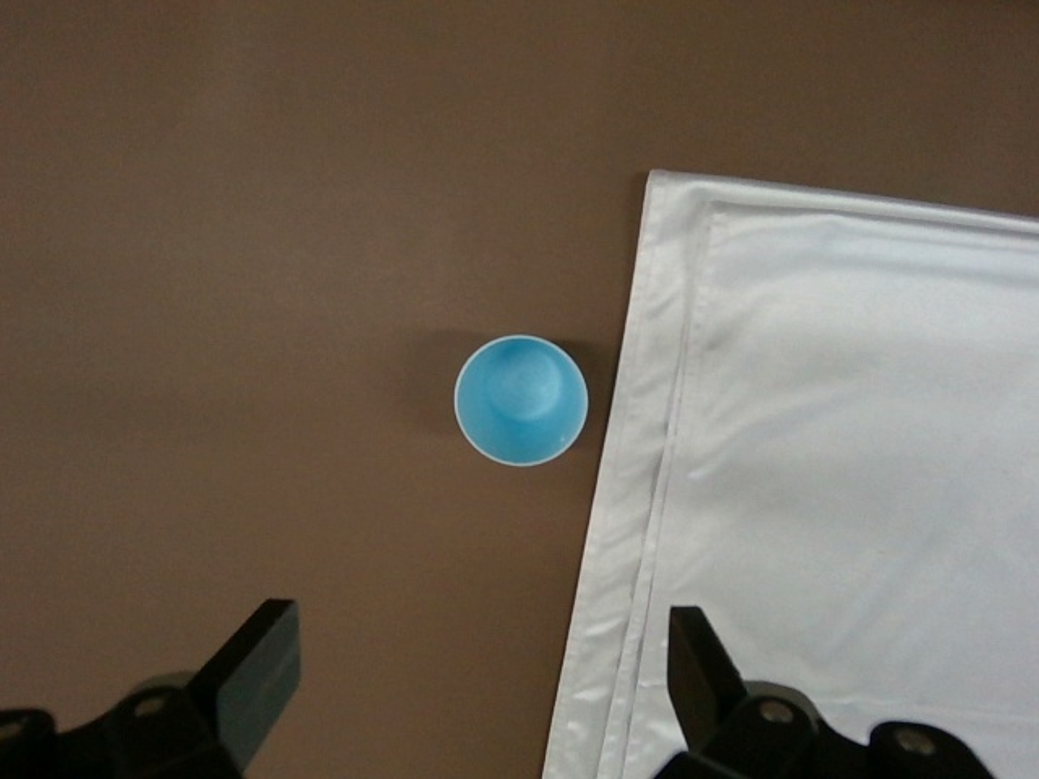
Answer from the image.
The 3D distance between the blue cup at [521, 393] and the cloth at [820, 466] comes to 8.6 inches.
The camera sees the cloth at [820, 466] at a depth of 17.5 inches.
The width across the blue cup at [521, 393] works out to 3.3 inches.
